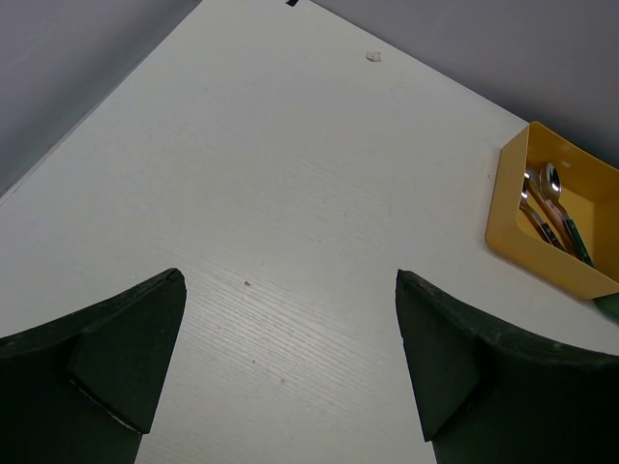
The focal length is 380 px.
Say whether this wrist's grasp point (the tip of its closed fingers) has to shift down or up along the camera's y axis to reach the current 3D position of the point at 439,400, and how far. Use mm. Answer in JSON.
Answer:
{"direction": "down", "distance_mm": 27}

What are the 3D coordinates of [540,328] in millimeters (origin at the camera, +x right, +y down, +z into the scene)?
(306, 119, 484)

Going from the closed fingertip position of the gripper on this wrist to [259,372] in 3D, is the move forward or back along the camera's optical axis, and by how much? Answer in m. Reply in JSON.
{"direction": "forward", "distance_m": 0.221}

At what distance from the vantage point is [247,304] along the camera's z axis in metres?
0.395

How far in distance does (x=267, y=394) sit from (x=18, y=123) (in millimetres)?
389

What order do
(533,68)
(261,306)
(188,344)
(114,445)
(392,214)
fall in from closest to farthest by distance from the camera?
(114,445) < (188,344) < (261,306) < (392,214) < (533,68)

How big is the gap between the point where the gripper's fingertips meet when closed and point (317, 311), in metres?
0.271

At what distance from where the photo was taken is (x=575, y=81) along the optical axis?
58.5 centimetres

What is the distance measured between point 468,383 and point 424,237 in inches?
16.79

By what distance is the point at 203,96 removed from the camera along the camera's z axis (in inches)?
19.23

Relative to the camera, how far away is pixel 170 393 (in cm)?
34.3

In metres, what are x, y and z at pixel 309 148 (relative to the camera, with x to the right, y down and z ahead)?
(0.010, -0.115, 0.499)

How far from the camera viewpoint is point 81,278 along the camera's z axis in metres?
0.362

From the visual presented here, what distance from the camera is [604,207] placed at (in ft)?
1.930

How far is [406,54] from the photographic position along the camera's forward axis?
636 millimetres

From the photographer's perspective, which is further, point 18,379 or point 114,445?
point 114,445

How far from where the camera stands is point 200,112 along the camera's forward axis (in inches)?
18.78

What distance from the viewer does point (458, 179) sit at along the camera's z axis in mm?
550

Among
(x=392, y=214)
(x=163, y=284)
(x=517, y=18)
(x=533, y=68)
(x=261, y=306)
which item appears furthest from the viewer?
(x=533, y=68)

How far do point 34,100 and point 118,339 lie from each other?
43.4 cm

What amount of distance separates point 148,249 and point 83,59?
25.5 cm

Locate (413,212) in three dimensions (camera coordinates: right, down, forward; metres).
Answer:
(0.147, -0.031, 0.503)

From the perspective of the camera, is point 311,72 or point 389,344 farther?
point 311,72

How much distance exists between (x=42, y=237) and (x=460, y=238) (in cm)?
48.8

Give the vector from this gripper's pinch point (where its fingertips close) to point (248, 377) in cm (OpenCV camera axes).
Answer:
(-4.7, 12.0, 21.7)

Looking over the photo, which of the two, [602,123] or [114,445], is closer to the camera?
[114,445]

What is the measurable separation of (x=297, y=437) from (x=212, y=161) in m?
0.312
